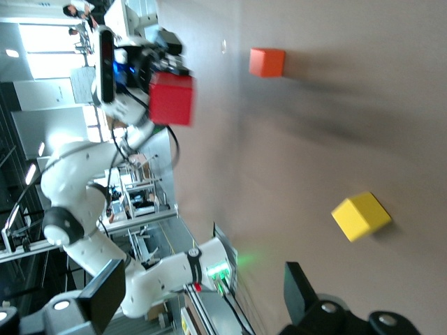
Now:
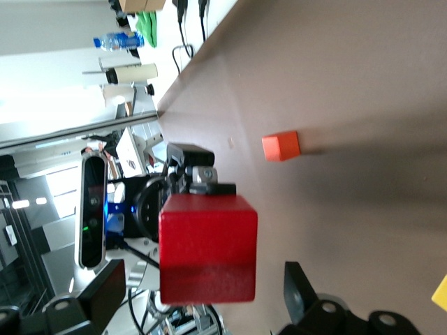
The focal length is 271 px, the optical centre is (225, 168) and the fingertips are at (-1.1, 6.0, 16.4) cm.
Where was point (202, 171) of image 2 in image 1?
[176, 57]
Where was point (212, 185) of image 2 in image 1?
[179, 69]
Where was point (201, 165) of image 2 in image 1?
[173, 54]
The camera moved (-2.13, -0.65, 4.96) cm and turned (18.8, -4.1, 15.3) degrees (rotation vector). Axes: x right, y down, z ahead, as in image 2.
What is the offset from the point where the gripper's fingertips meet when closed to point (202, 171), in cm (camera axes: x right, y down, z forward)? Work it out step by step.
Match in image 1: (176, 57)
Lens distortion: small
Corrected for the turn = (176, 57) rotated by (-18.8, 4.1, -15.3) degrees = (184, 164)
Disparity in x = 184 - 202 = -18 px
Pixels from centre = 184 - 225 = -41 px
Depth = (focal length * move right - pixels from centre * move ahead) / disparity = (271 * (-2.13) - (-41) * 4.96) / (-18) = (-577.23 - (-203.36)) / (-18) = -373.87 / (-18) = 20.8 cm
Right of the camera = (x - centre x) * depth / focal length = (202 - 225) * 20.8 / 271 = -1.8 cm
Down from the camera = (y - centre y) * depth / focal length = (171 - 168) * 20.8 / 271 = 0.2 cm
Offset = (right, down, depth) - fingertips = (-1.8, 0.2, 20.8) - (-1.1, 6.0, 16.4) = (-0.7, -5.8, 4.4) cm
Is that point where the fingertips would close? no
